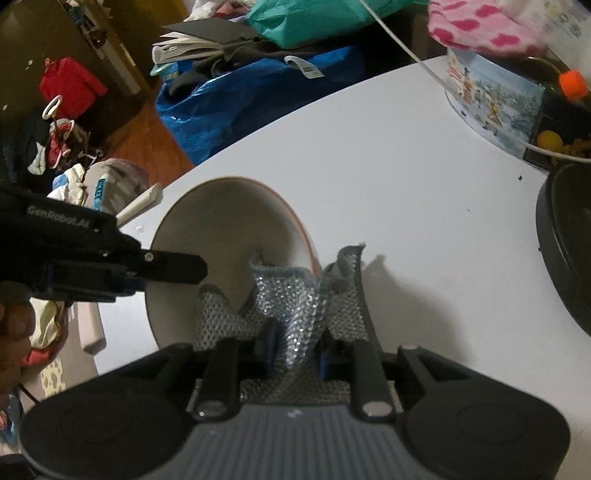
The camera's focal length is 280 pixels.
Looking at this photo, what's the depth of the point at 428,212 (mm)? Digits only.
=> 203
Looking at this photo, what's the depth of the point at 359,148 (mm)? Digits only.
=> 258
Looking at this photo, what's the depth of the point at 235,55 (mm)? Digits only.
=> 356
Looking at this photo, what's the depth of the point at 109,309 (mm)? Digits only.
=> 239
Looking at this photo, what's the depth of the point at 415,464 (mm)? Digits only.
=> 33
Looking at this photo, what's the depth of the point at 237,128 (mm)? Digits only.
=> 425
